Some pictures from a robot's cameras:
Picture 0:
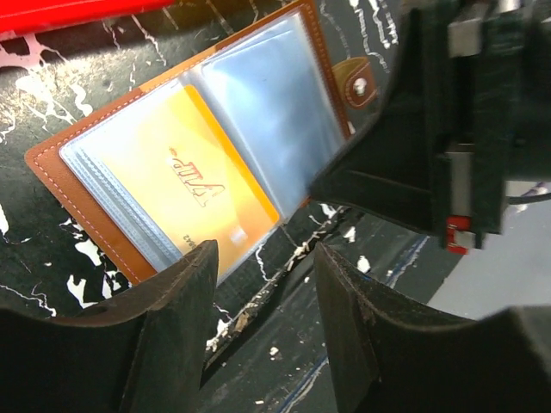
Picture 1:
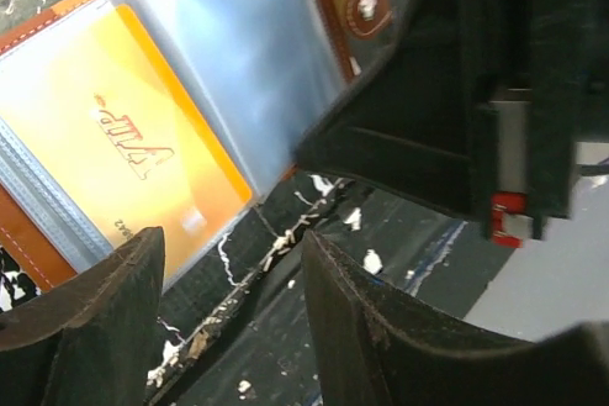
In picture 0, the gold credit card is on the left.
